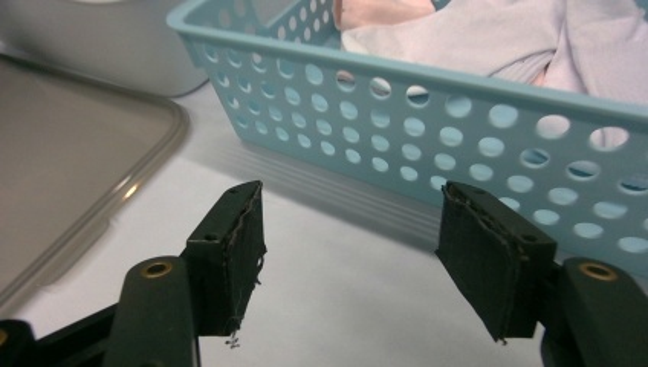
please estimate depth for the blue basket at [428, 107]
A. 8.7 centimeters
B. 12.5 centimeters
B
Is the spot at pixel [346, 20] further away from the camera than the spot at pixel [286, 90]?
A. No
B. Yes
B
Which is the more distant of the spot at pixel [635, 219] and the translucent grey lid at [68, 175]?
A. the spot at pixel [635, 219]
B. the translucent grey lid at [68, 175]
B
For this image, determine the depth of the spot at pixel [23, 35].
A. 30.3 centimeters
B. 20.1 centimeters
A
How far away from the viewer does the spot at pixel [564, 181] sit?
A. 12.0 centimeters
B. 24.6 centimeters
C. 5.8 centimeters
A
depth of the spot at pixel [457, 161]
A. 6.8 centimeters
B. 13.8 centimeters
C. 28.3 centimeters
B
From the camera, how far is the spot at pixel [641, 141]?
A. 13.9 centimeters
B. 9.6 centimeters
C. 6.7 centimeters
B
